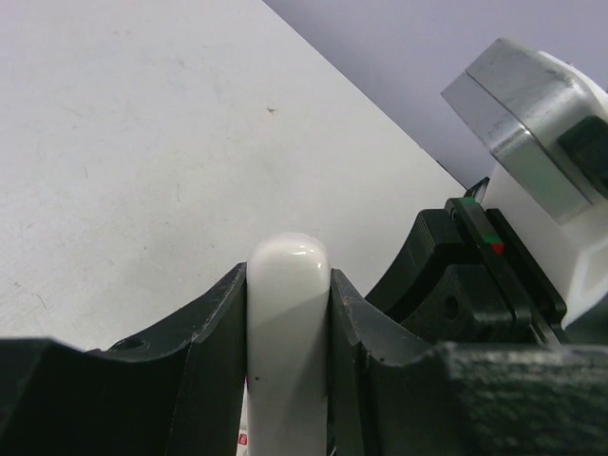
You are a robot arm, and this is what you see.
The camera is separated from pixel (430,128) by 26.3 in.
Of pixel (419,172) and the stapler at (289,332), the camera is farther from pixel (419,172).
From the viewpoint of this photo, pixel (120,187) is 16.3 in away.
Looking at pixel (172,297) and pixel (351,377), the one further back is pixel (172,297).
